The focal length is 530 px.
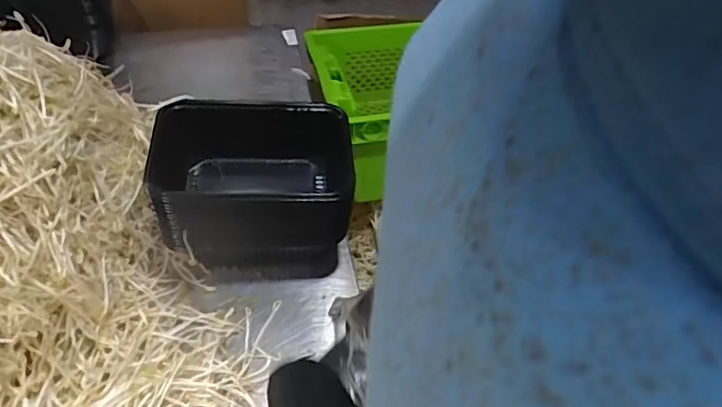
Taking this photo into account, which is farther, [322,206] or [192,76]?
[192,76]

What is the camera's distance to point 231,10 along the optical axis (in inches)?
39.66

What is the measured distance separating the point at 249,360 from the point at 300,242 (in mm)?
122

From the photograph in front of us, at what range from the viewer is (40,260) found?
44.8 centimetres

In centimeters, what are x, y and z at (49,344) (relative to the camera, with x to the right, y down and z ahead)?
(-26.8, 12.1, 46.0)

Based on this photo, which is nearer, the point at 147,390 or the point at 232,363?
the point at 147,390

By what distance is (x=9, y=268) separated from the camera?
42.3cm

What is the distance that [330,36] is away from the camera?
43.77 inches

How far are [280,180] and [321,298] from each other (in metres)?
0.132

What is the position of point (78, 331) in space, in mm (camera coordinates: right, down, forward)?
(-252, 114, 475)

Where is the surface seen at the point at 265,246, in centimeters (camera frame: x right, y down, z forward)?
(-9.5, 4.3, 53.0)

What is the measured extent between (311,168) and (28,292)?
27.8 cm

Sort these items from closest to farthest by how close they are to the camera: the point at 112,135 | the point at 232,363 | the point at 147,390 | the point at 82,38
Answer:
1. the point at 147,390
2. the point at 232,363
3. the point at 112,135
4. the point at 82,38

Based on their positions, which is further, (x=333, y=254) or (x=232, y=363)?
(x=333, y=254)

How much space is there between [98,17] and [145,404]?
0.558 metres

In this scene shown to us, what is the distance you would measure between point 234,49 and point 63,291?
488mm

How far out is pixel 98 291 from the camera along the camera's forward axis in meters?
0.493

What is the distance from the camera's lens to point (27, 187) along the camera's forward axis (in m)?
0.451

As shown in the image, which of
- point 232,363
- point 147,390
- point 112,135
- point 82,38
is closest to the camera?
point 147,390

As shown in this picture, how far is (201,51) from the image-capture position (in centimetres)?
81.9

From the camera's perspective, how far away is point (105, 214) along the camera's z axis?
0.516 m

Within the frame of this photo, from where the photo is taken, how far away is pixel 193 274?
1.835 ft

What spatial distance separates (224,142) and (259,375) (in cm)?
23.4
